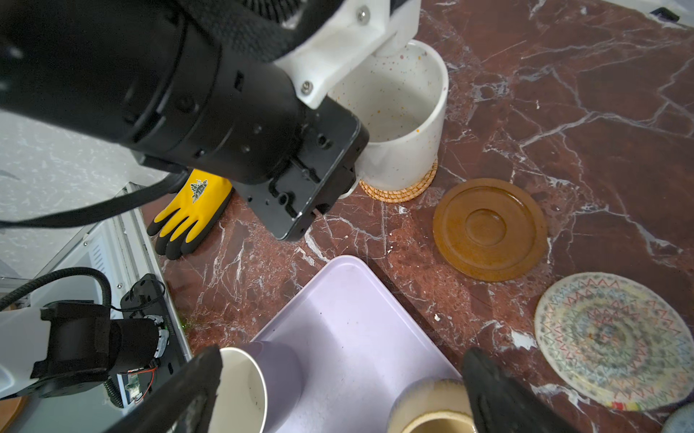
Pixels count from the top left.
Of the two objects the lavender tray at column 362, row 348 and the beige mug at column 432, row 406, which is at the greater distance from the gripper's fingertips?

The lavender tray

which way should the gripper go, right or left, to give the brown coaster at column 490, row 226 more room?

Left

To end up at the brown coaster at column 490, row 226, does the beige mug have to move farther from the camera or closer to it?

Farther

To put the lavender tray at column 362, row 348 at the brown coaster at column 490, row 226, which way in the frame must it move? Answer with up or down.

Up

